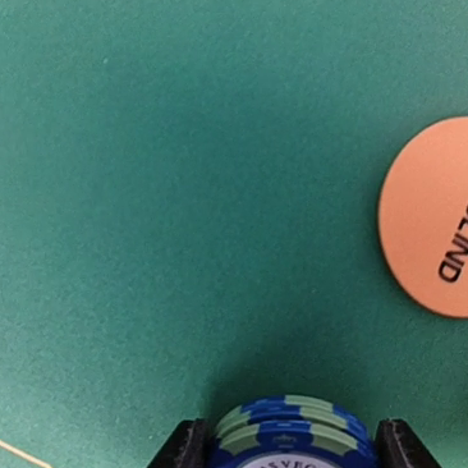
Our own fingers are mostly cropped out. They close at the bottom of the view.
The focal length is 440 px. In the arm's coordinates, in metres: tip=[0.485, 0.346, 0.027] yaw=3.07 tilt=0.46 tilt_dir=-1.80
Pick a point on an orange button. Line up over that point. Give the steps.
Orange button: at (464, 206)
Going straight down, the gripper lands at: (292, 445)
Error right in the image ~ 0.043 m
Error up in the image ~ 0.056 m
Image right, in the arm's axes = (cos(yaw), sin(yaw)) = (cos(3.07), sin(3.07)) = (-0.997, 0.072)
Image up, in the arm's axes = (-sin(yaw), cos(yaw)) = (-0.072, -0.997)
Move = error right * image right + error up * image up = 0.043 * (-0.997, 0.072) + 0.056 * (-0.072, -0.997) = (-0.047, -0.053) m
New position = tip + move = (0.485, 0.346) + (-0.047, -0.053) = (0.438, 0.293) m
Length of the move = sqrt((-0.047)**2 + (-0.053)**2) = 0.071 m
Lined up before moving (within 0.02 m)? 0.071 >= 0.02, so no
